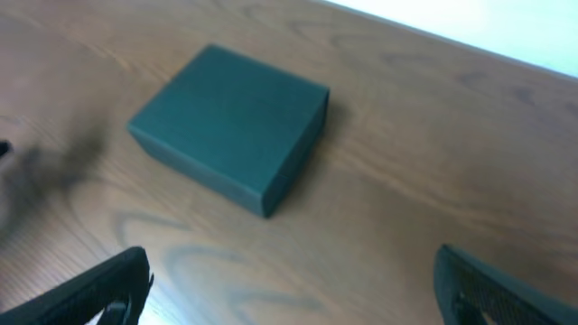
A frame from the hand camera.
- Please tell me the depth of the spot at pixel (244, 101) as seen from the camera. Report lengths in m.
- It's 0.380 m away.
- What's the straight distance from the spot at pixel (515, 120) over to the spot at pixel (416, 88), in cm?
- Looks like 15.8 cm.
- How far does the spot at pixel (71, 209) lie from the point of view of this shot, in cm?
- The spot at pixel (71, 209) sits about 40.8 cm away.
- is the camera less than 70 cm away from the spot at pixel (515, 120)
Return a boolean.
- true
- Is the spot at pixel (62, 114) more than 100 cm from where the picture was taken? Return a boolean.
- false
